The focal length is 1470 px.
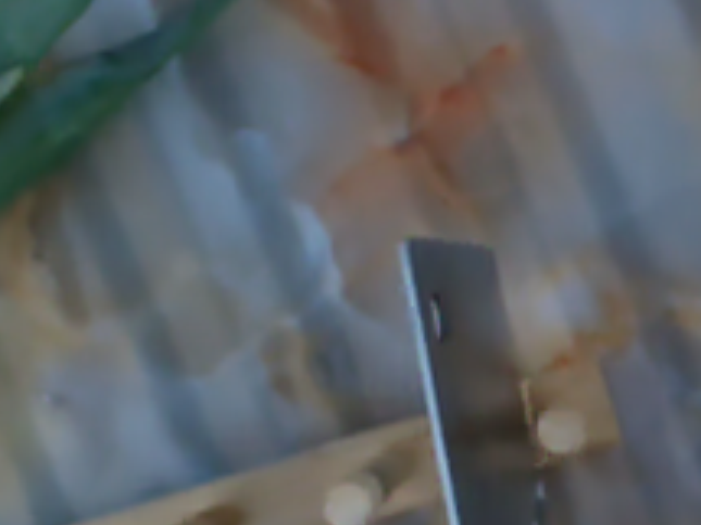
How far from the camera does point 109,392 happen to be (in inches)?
15.15

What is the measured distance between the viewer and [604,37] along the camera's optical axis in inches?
14.64

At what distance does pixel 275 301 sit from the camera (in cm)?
38.0

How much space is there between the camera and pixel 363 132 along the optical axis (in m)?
0.38

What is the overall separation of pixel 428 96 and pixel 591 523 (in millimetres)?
116

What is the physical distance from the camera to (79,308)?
1.269ft

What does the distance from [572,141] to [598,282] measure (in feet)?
0.12

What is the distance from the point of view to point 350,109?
14.95 inches

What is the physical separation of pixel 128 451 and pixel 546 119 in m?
0.14

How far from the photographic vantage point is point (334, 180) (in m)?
0.38

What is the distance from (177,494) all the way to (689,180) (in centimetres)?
15.0

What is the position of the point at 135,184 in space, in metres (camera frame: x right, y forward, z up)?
(-0.053, 0.386, 0.019)

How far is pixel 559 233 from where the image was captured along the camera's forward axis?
371mm

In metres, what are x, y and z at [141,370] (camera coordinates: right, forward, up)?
(-0.052, 0.384, -0.028)

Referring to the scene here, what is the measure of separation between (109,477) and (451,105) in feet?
0.42

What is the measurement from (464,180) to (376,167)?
0.074 ft

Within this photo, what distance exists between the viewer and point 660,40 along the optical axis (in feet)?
1.21

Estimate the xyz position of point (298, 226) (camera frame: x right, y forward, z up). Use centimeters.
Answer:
(-1.3, 38.0, 0.9)
